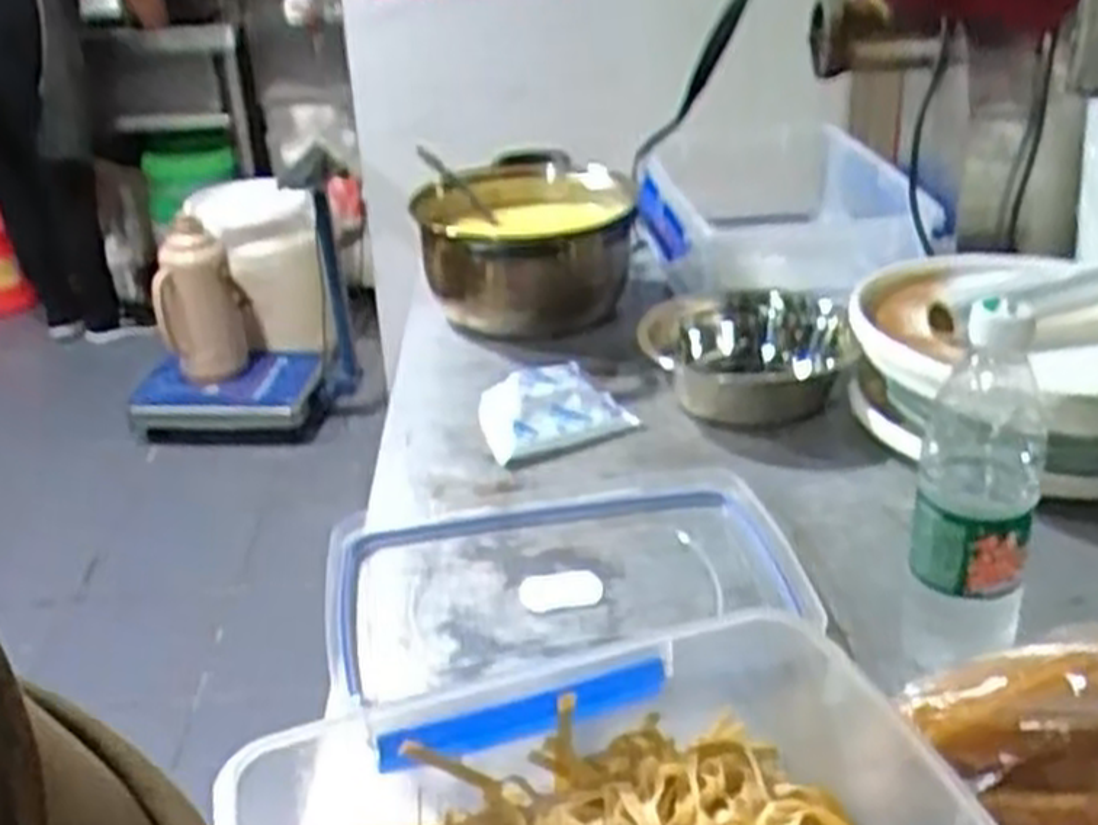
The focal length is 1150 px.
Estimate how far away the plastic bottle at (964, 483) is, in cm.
65.1
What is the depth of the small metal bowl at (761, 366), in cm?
99.3
